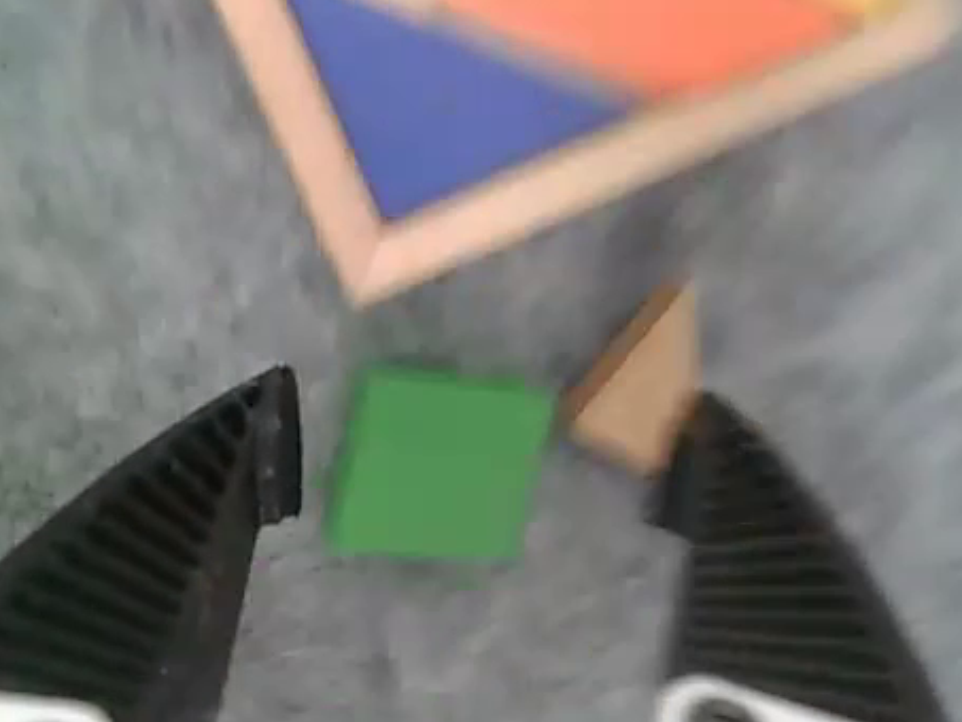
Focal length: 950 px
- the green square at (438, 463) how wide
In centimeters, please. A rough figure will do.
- I'd say 4 cm.
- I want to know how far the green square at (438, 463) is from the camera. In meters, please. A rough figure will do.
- That's 0.18 m.
